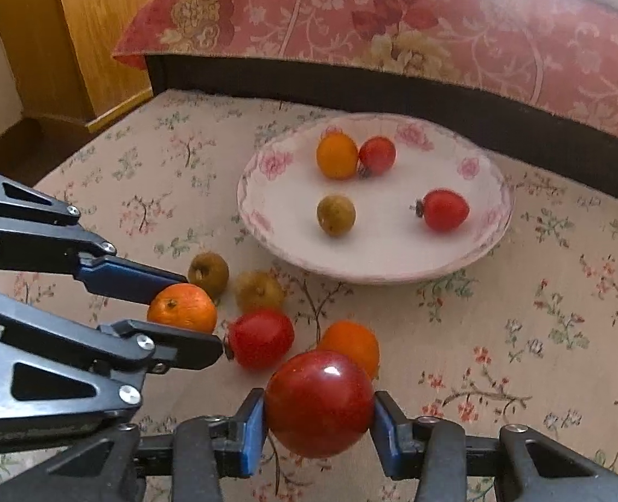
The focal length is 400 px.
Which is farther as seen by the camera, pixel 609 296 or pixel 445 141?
pixel 445 141

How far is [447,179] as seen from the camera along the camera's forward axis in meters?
0.295

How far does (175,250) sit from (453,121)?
0.261m

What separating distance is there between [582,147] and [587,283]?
0.133 meters

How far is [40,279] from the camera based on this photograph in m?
0.270

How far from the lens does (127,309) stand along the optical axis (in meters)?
0.245

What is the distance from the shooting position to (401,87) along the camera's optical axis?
1.153 feet

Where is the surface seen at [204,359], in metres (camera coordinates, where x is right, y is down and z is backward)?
(-0.044, 0.045, -0.163)

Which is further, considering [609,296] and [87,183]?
[87,183]

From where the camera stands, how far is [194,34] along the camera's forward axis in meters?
0.423

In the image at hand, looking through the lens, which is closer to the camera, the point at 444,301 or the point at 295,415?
the point at 295,415

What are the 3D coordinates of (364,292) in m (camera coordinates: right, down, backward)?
(0.033, 0.025, -0.241)

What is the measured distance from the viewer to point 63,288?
26.2cm

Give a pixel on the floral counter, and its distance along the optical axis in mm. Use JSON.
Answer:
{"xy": [560, 341], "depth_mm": 203}

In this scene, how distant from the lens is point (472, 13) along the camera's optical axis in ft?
0.937

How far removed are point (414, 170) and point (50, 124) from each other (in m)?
1.010

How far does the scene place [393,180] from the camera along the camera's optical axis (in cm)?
30.4

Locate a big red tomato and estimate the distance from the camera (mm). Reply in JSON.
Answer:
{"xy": [320, 404], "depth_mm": 117}

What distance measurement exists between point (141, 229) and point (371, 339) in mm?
203
